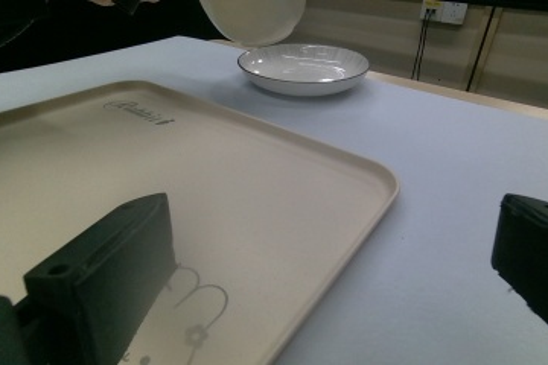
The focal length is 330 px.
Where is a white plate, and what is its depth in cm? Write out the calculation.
Position in the image: (302, 70)
Edges: (244, 69), (367, 69)
Span in the image = 367 - 244 = 123 px
True span ≈ 17.0 cm
Depth = focal length * true span / span in the image = 330 * 17.0 / 123 = 45.6 cm
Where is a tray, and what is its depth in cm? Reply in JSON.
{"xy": [282, 201], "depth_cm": 25.6}
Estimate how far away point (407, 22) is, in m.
1.42
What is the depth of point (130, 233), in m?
0.07
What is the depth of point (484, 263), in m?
0.21
